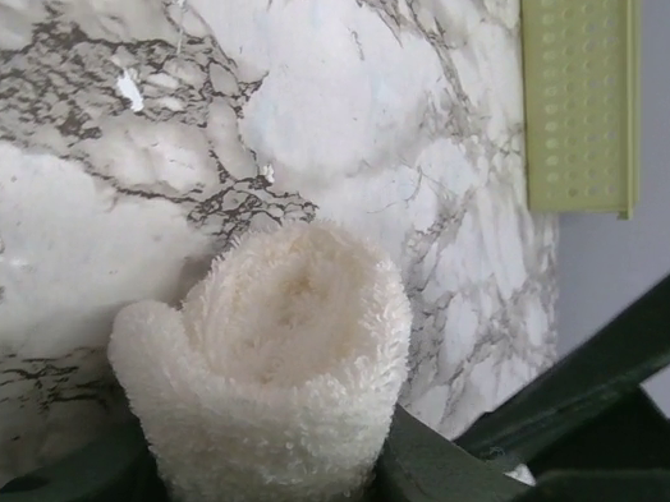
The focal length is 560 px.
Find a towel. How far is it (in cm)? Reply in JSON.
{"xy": [298, 286], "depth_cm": 10.3}
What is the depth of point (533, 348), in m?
0.542
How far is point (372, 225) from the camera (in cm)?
23.9
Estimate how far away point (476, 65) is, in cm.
36.8
